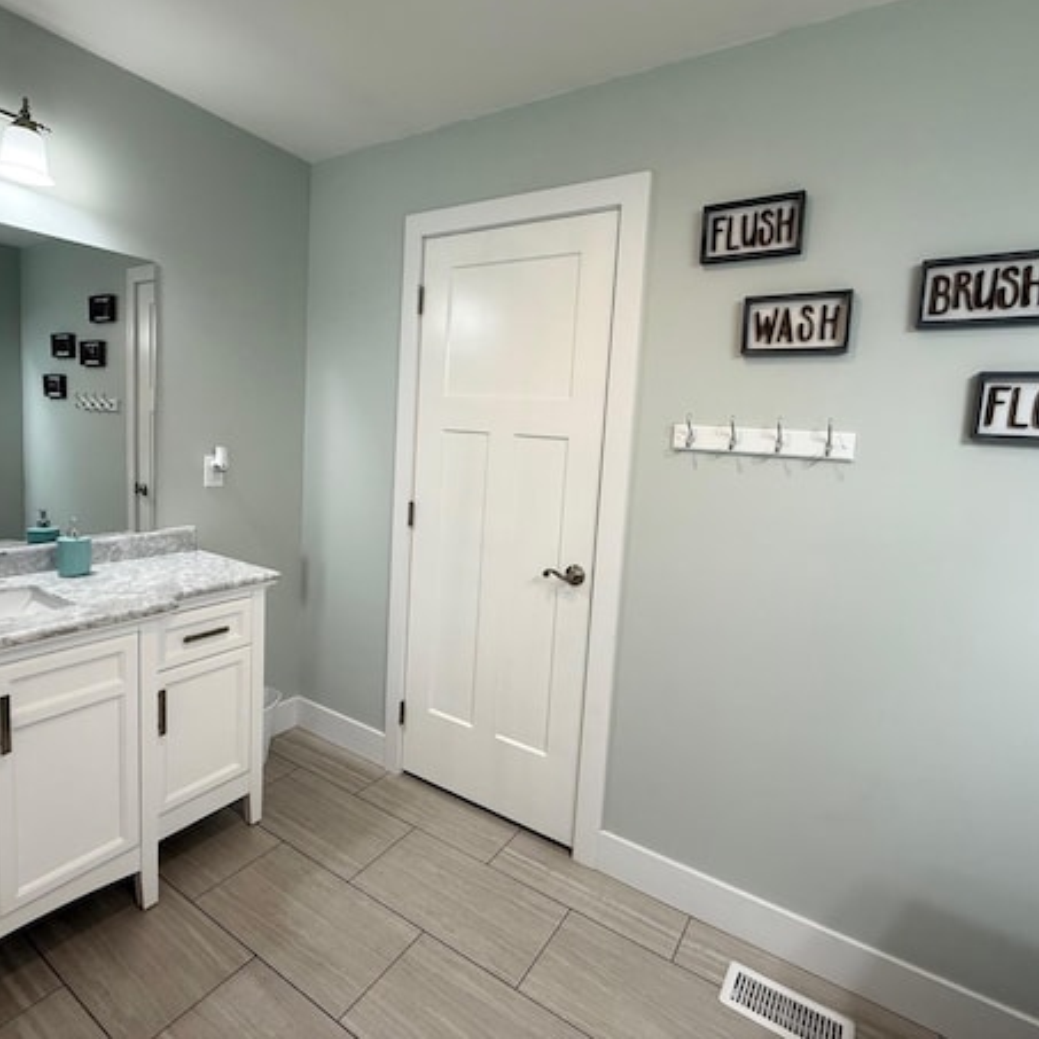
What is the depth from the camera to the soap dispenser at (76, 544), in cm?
180.5
